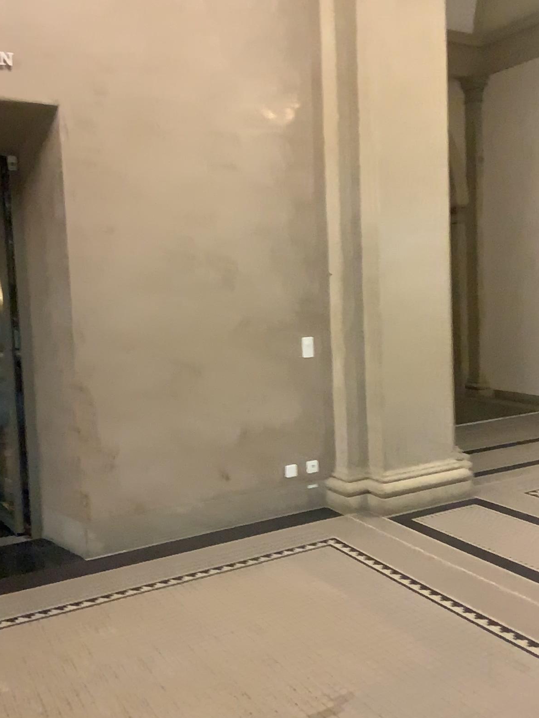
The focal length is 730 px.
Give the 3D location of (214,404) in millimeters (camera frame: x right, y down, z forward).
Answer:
(-362, 299, 4830)

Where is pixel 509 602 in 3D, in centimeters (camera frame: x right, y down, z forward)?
(117, 119, 356)

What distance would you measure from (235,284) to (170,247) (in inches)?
20.0

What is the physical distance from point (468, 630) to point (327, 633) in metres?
0.63

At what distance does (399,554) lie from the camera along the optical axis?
4.22m

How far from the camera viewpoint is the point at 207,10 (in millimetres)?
4576

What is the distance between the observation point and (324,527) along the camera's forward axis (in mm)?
4752

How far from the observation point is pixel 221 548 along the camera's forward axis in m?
4.48

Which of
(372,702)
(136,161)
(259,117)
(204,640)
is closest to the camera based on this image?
(372,702)

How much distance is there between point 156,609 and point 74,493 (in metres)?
1.17

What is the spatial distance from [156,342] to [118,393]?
1.31 ft

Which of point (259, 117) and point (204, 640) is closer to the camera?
point (204, 640)

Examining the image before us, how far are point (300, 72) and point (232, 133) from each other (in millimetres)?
681

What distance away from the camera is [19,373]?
4.67 meters

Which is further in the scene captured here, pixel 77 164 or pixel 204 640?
pixel 77 164

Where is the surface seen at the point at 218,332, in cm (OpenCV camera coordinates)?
(-34, -18, 480)

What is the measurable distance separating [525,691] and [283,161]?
346 cm

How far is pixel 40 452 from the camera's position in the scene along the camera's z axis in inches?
187

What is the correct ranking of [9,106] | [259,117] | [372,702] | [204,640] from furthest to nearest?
[259,117] > [9,106] > [204,640] > [372,702]

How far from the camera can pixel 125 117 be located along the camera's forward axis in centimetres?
440

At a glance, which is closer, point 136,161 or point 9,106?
point 9,106

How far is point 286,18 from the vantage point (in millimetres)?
4799

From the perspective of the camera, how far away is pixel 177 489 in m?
4.74
